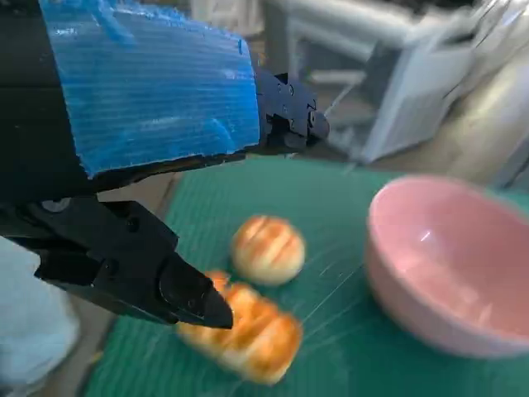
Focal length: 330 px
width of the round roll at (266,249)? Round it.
8 cm
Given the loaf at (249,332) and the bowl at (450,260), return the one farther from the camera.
The bowl
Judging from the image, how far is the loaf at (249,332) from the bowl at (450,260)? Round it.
27 cm
